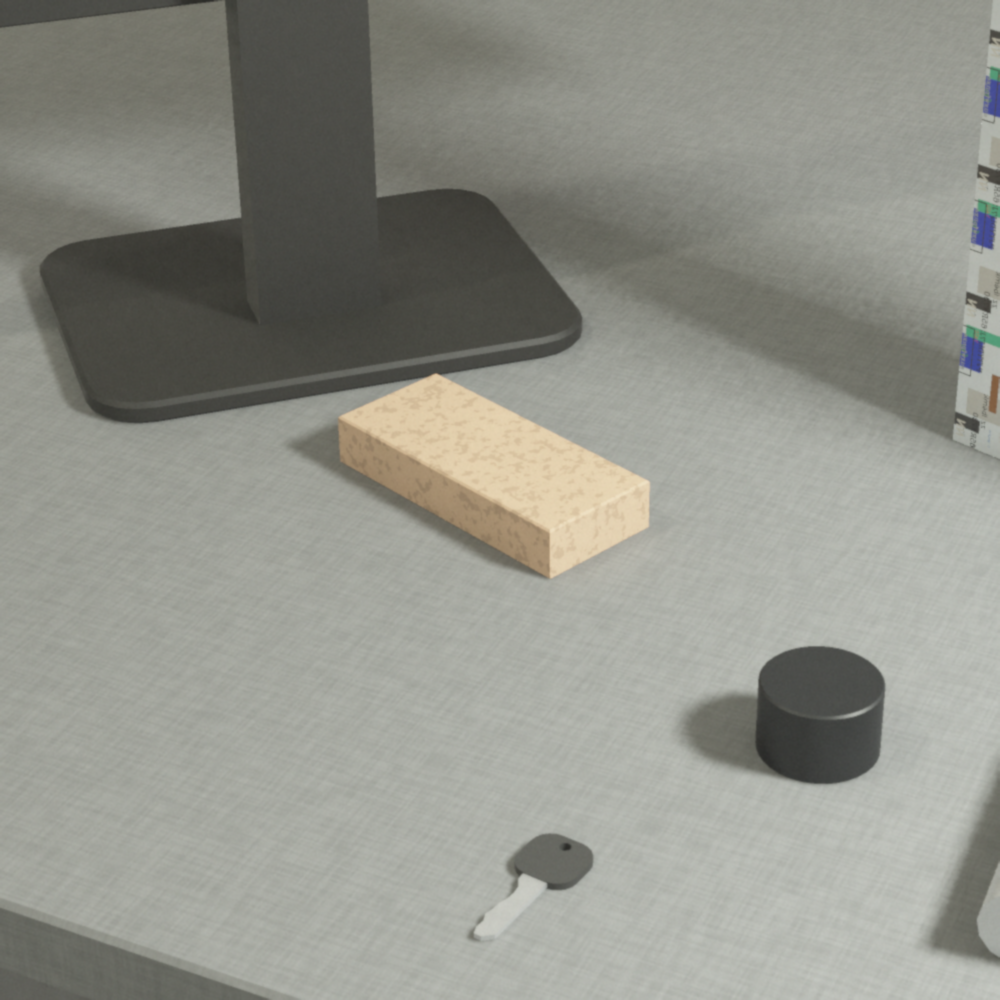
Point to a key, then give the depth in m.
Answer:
(538,876), 0.772 m

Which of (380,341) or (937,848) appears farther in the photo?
(380,341)

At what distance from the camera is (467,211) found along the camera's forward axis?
1.182m

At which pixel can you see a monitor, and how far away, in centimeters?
[302,248], 107.1 centimeters

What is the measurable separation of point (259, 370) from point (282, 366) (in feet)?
0.033

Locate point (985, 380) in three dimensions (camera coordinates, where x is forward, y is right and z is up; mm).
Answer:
(982, 192, 47)

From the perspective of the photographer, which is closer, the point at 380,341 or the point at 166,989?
the point at 166,989

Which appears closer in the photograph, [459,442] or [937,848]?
[937,848]

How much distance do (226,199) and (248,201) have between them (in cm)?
16.7

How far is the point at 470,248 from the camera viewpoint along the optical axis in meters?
1.147

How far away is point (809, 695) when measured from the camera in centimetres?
81.1

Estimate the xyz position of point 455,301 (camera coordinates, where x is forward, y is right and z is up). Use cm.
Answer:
(110.0, -2.0, 8.8)

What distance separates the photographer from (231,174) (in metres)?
1.249

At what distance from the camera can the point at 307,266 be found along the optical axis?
107.6 centimetres

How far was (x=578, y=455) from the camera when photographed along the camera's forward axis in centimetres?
95.8

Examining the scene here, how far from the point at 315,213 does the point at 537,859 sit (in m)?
0.381

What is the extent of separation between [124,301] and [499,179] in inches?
8.88

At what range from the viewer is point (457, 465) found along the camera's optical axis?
95.3 centimetres

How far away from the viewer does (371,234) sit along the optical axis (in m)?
1.078
